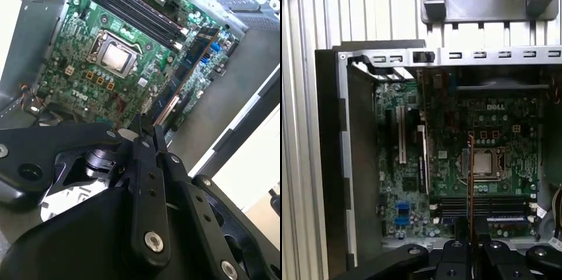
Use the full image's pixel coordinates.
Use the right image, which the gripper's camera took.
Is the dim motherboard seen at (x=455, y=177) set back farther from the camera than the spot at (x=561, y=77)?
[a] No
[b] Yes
b
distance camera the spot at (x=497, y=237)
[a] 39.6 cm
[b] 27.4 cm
a
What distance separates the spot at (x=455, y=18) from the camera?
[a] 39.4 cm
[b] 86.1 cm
a
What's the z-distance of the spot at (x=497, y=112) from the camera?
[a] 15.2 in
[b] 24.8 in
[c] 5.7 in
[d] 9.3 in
a
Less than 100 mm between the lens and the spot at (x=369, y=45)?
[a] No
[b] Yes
a
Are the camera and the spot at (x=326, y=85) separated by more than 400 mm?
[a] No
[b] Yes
a
